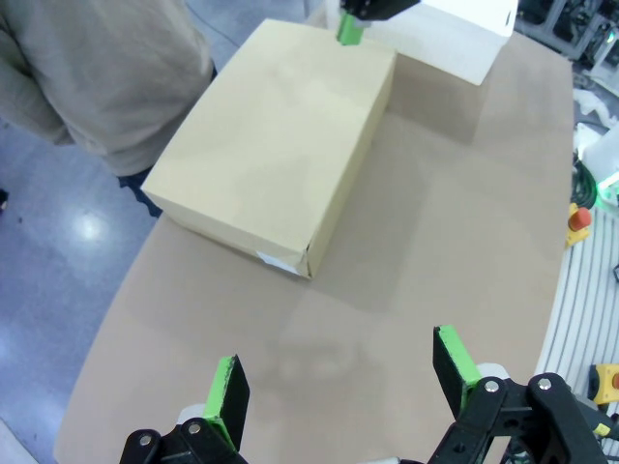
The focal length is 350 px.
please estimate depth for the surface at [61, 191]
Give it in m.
Estimated at 1.581 meters.
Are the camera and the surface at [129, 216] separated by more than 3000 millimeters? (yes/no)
No
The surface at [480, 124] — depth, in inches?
21.4 inches, roughly.
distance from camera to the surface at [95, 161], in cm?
I'd estimate 162.4 centimeters.
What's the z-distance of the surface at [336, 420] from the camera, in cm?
Approximately 40.5 centimeters.
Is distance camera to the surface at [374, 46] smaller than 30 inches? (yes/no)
Yes
